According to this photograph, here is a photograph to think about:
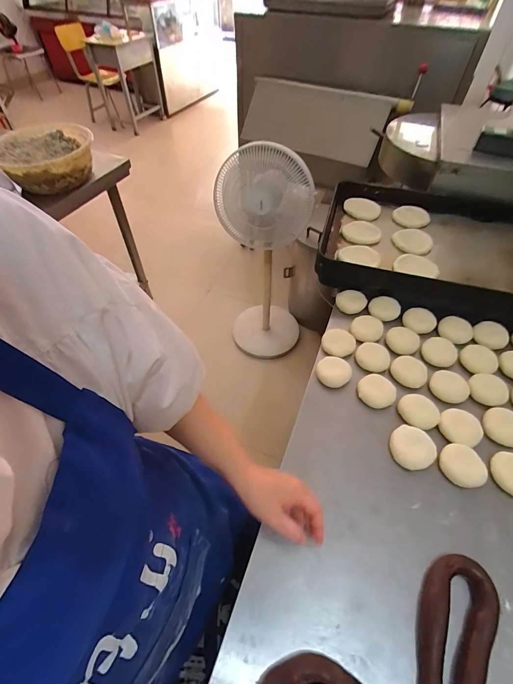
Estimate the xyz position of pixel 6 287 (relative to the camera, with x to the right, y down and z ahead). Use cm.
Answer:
(-15.3, -3.3, 19.4)

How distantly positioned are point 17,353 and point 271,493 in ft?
1.126

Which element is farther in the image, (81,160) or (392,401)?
(81,160)

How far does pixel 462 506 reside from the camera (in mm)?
498

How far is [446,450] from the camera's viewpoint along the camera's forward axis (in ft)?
1.760

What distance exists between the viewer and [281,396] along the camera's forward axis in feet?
6.276

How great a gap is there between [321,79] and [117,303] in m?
1.772

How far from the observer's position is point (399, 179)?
3.664 feet

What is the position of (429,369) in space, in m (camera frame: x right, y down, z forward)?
(0.353, 0.057, 0.650)

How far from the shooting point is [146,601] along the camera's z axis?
32.7cm

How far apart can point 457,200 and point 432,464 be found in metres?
0.835

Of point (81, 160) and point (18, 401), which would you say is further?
point (81, 160)

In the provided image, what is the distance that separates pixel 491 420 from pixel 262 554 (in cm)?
46.6

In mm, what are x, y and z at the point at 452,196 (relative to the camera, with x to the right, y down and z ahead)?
(593, -441, 960)

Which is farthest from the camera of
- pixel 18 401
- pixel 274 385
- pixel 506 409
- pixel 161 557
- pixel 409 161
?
pixel 274 385

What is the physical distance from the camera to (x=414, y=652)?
39.7 centimetres

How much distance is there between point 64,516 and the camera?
0.187 meters

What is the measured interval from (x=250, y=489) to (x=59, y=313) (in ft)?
1.044

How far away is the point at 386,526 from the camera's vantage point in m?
0.477

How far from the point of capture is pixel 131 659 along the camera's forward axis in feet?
1.062

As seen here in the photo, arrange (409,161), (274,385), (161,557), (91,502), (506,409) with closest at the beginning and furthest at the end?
(91,502)
(161,557)
(506,409)
(409,161)
(274,385)

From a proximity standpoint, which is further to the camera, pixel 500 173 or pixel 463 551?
pixel 500 173

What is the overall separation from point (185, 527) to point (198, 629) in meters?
0.199
